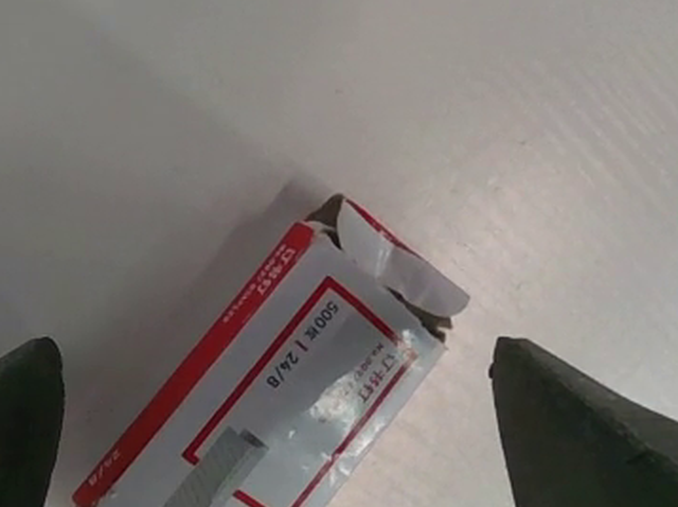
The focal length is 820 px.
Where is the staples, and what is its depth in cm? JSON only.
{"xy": [266, 419], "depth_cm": 15.0}
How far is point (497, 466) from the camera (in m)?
0.19
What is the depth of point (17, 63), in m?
0.14
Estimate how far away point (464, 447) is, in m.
0.19
